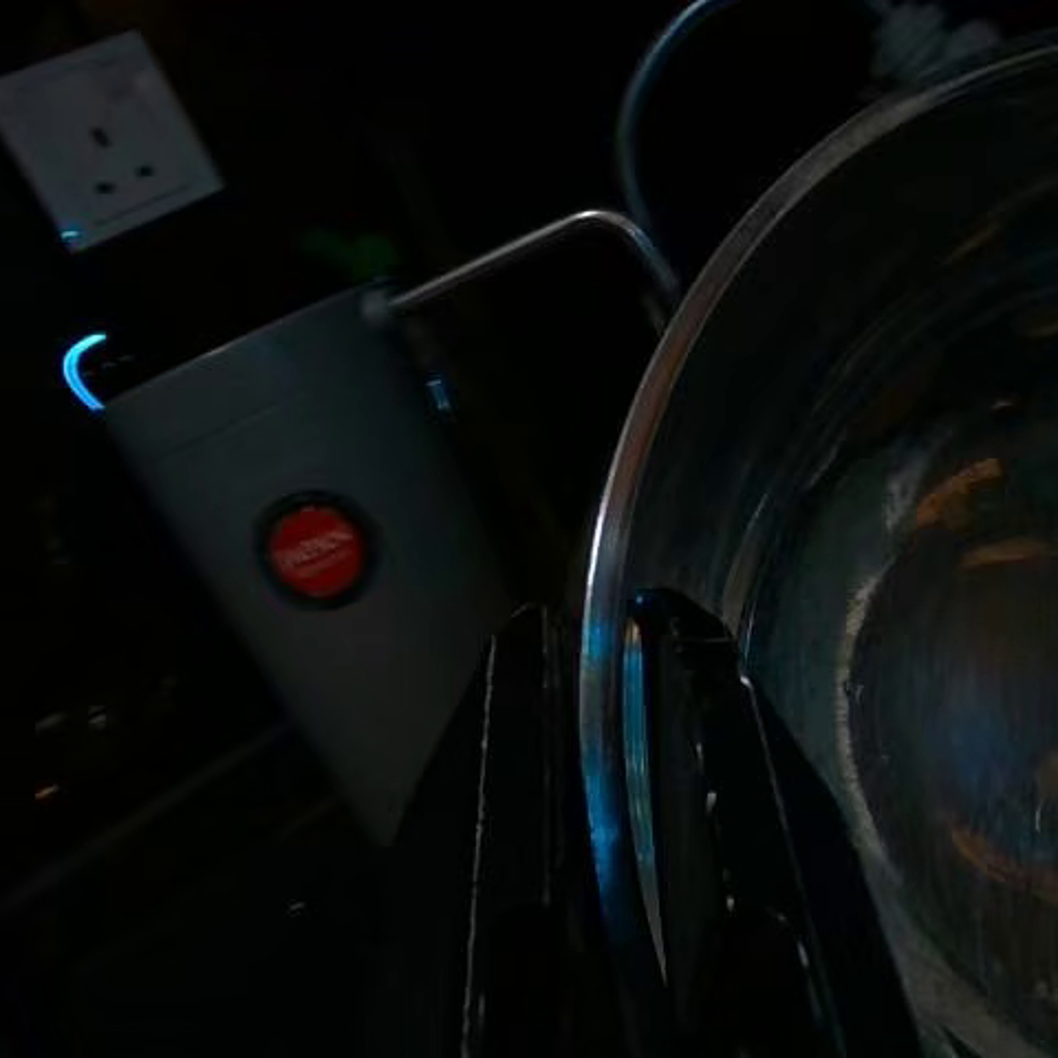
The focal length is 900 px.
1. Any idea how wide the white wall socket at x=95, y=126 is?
Maybe 74 mm.
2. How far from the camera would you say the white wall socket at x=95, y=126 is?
That's 399 mm.
